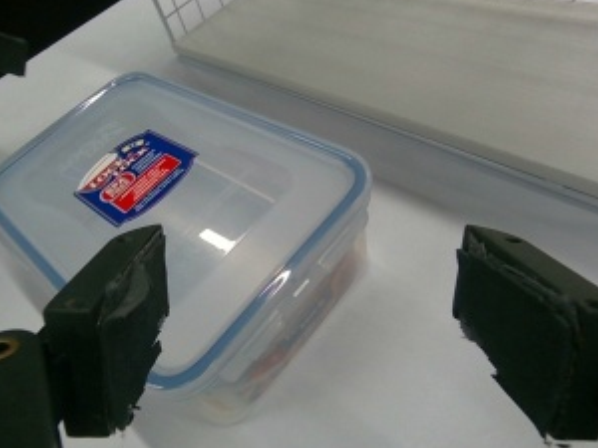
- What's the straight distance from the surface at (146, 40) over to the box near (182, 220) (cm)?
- around 33.7 centimeters
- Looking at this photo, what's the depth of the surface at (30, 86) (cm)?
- around 42.7 centimeters
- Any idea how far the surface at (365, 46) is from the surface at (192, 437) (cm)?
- around 28.3 centimeters
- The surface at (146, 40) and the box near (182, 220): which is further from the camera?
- the surface at (146, 40)
